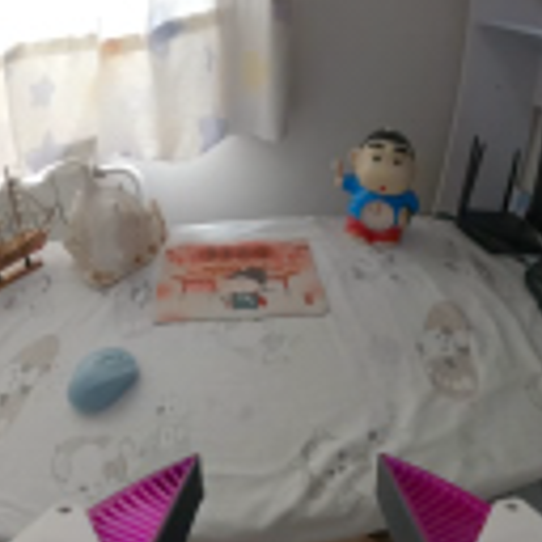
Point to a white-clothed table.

(x=285, y=400)

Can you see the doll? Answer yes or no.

yes

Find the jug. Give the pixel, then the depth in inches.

(x=99, y=222), 21 inches

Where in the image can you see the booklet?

(x=239, y=277)

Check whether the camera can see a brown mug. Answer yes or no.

no

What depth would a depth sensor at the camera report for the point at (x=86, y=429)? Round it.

I'd say 14 inches.

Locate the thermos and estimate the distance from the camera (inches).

I don't see any thermos in this image.

